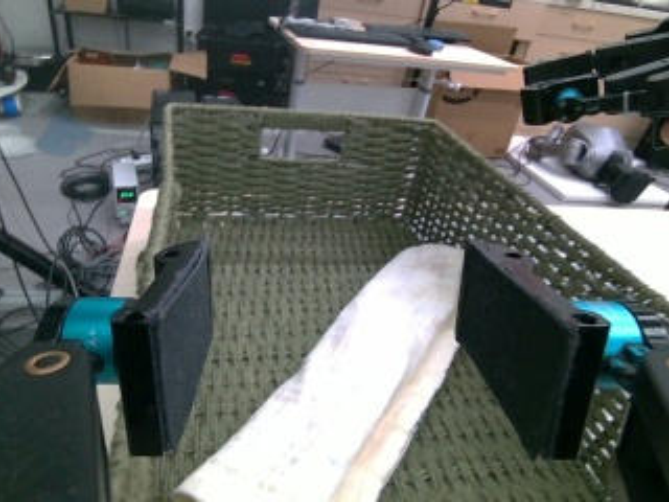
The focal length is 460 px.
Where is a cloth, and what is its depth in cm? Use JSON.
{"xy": [362, 367], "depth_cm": 28.5}
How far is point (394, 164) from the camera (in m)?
0.46
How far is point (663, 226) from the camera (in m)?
0.60
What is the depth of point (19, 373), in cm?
6.3
